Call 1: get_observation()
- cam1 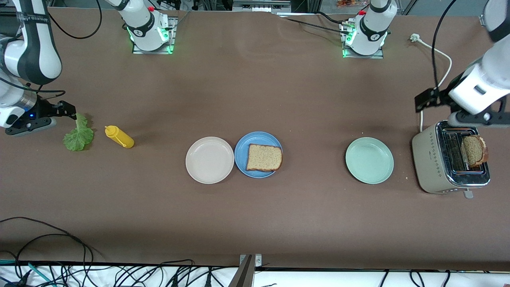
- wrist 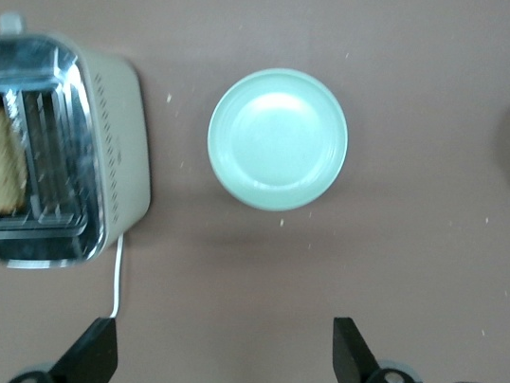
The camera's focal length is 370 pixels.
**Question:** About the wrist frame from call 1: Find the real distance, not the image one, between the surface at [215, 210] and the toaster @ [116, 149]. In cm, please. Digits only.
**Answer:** 19.4

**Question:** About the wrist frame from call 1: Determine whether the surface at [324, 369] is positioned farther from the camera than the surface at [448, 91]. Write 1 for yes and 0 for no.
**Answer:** 1

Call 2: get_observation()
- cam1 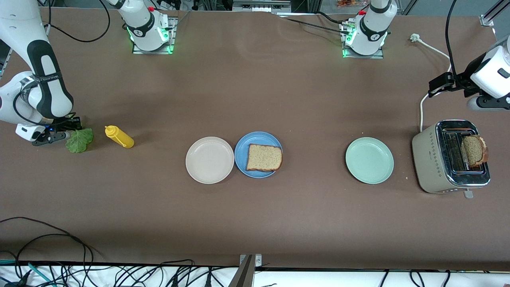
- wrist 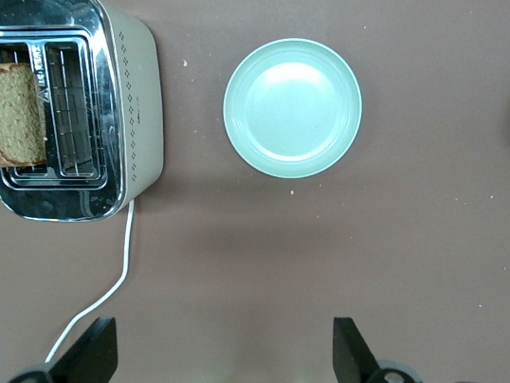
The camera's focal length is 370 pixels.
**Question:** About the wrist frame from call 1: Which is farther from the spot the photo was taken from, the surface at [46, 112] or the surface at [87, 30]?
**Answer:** surface at [87, 30]

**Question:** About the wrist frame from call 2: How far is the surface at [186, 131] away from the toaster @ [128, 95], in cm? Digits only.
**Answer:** 16.3

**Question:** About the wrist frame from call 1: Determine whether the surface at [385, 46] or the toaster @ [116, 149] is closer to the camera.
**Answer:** toaster @ [116, 149]

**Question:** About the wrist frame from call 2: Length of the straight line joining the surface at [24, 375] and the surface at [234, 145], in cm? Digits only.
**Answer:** 45.1

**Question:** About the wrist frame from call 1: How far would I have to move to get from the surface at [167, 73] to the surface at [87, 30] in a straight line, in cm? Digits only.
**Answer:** 12.9

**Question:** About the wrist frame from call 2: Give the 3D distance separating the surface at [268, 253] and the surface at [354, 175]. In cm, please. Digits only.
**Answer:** 18.7

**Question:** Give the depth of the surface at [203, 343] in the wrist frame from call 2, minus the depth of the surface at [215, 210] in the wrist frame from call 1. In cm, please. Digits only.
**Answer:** 8.7

